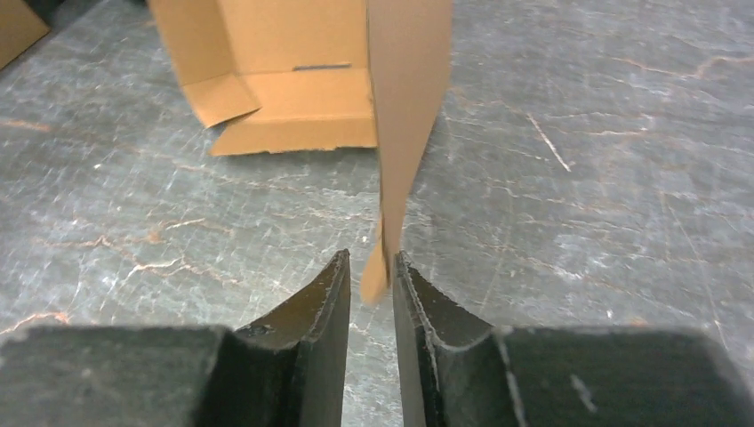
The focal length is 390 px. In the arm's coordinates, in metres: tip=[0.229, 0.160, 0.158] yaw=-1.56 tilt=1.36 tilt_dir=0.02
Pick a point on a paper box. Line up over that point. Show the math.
Paper box: at (320, 73)
Spot straight below the gripper: (385, 331)
Gap right in the picture ≈ -0.058 m
Gap up in the picture ≈ 0.240 m
Picture right, in the arm's axes = (cos(yaw), sin(yaw)) = (cos(-1.56), sin(-1.56)) = (0.011, -1.000)
Picture up, in the arm's axes = (-sin(yaw), cos(yaw)) = (1.000, 0.011)
Move = gap right · picture right + gap up · picture up = -0.058 · (0.011, -1.000) + 0.240 · (1.000, 0.011) = (0.239, 0.061) m
Goal = tip + move = (0.229, 0.160) + (0.239, 0.061) = (0.468, 0.221) m
Distance to move = √(0.239² + 0.061²) = 0.247 m
Already lined up (within 0.02 m)? 0.247 ≥ 0.02, so no
